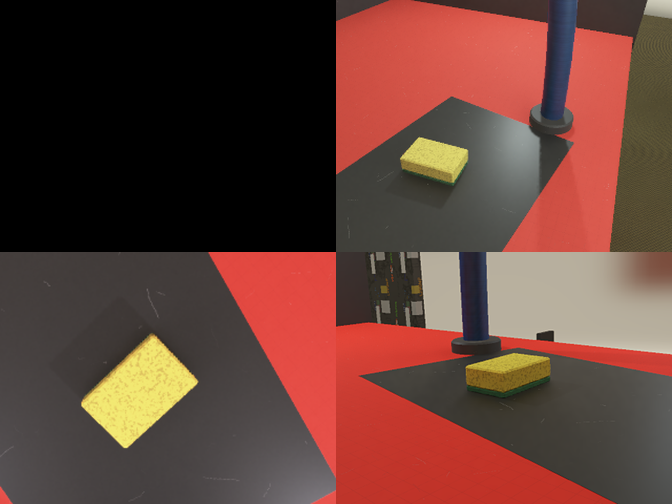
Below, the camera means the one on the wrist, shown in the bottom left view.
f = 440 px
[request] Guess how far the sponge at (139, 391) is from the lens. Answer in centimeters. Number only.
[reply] 40.0
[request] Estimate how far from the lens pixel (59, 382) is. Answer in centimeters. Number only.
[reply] 42.3
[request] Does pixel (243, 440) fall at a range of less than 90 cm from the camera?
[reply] Yes
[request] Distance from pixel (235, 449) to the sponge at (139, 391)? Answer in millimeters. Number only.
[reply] 121
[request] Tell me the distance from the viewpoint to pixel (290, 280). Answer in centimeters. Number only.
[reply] 42.3
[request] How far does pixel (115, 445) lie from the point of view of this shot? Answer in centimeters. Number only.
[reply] 43.9
